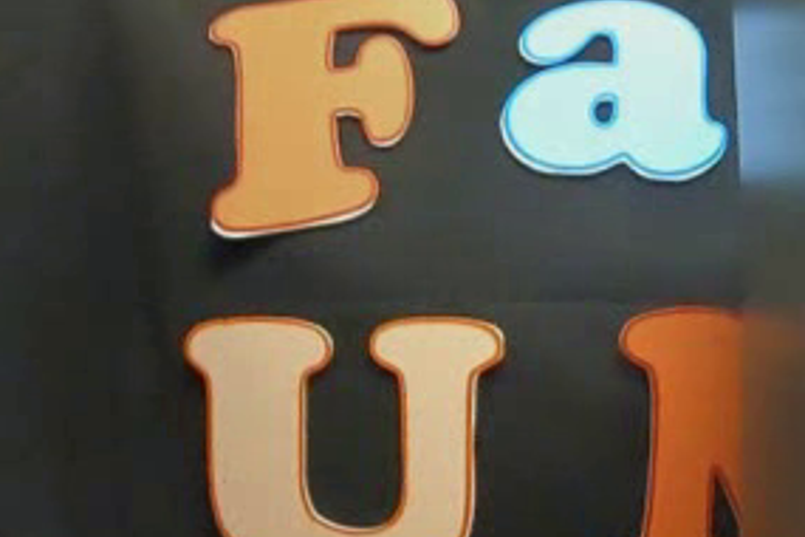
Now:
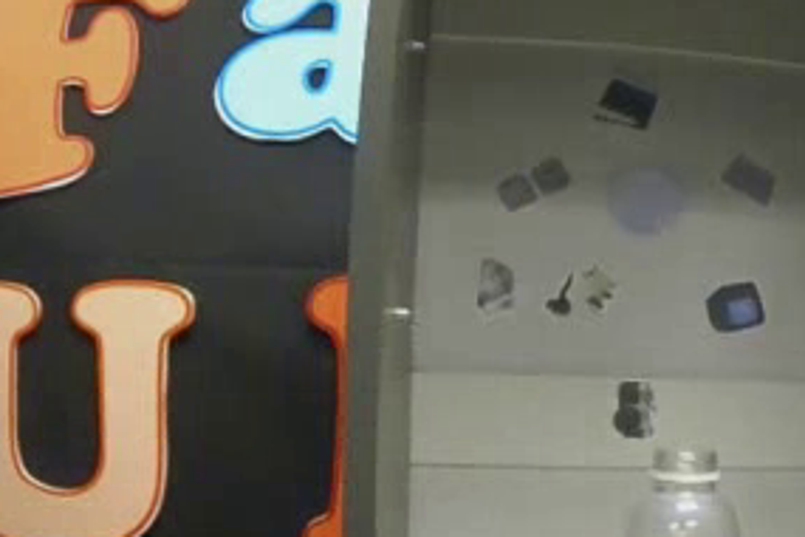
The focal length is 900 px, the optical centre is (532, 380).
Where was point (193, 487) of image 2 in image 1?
[499, 523]
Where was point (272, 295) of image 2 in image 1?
[583, 330]
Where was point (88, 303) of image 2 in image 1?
[388, 340]
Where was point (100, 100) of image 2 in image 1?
[379, 131]
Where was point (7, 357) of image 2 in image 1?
[295, 396]
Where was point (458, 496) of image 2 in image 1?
out of view
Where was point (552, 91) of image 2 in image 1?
out of view
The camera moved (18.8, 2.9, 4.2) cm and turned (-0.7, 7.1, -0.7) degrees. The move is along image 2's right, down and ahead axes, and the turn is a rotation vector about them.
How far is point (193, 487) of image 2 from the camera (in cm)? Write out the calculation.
Match in image 1: (499, 523)
Lens distortion: too large to triangulate
Estimated depth ≈ 81.8 cm
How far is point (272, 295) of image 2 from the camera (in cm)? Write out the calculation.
Match in image 1: (583, 330)
Lens distortion: too large to triangulate
Estimated depth ≈ 83.3 cm
